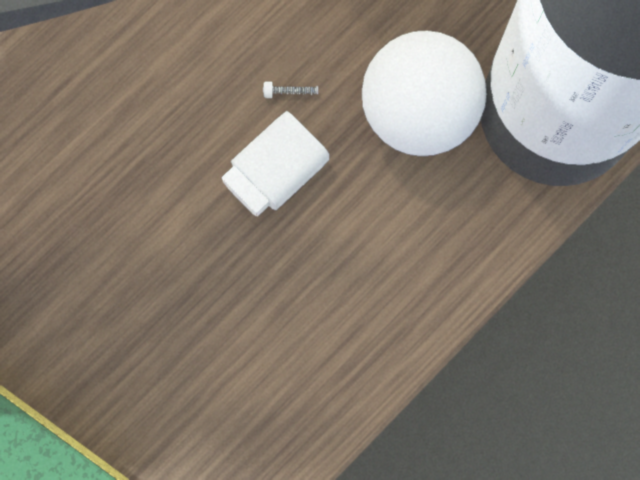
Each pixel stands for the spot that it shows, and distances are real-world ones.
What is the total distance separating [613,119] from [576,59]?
4.8 cm

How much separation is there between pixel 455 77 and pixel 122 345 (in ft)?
0.64

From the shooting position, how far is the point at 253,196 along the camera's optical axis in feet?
1.67

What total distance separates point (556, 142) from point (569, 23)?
10.2 cm

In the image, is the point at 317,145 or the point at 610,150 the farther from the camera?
the point at 317,145

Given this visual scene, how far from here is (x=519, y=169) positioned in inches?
20.43

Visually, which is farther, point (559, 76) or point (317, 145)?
point (317, 145)

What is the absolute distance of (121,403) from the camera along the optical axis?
19.96 inches

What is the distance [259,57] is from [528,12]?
0.17 metres

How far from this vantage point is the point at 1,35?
1.781 ft

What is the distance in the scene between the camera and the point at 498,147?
1.698 feet

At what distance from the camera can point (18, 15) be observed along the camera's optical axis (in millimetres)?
323

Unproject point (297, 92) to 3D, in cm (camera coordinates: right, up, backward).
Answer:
(-1.1, 7.2, -53.1)

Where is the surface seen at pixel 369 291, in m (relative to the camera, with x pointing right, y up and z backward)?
(0.023, -0.024, -0.516)

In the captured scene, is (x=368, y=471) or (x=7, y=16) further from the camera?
(x=368, y=471)

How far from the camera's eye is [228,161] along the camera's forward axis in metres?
0.53

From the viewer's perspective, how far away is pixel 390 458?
1122mm

